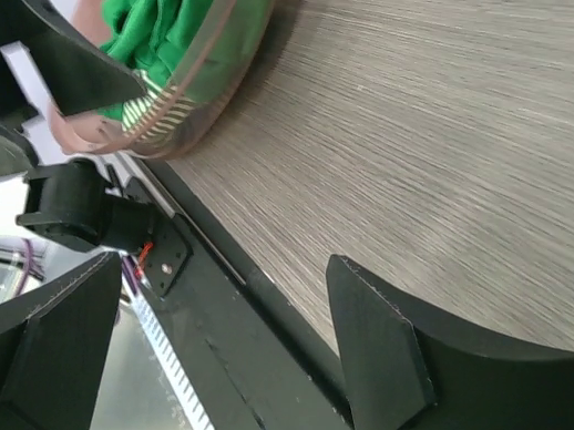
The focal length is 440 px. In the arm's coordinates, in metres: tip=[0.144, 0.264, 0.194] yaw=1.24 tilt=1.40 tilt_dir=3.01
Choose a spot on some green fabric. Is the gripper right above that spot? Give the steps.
Green fabric: pixel (155, 13)
Where the gripper would land: (451, 328)
Error right in the image ≈ -0.155 m
Error up in the image ≈ 0.291 m
Image right, in the arm's axes = (cos(yaw), sin(yaw)) = (cos(1.24), sin(1.24)) = (0.325, 0.946)
Image up, in the arm's axes = (-sin(yaw), cos(yaw)) = (-0.946, 0.325)
Move = error right × image right + error up × image up = -0.155 × (0.325, 0.946) + 0.291 × (-0.946, 0.325) = (-0.326, -0.052) m
New position = tip + move = (0.144, 0.264) + (-0.326, -0.052) = (-0.182, 0.212) m
Distance to move = √((-0.326)² + (-0.052)²) = 0.330 m
Lined up (within 0.02 m)? 0.330 ≥ 0.02, so no
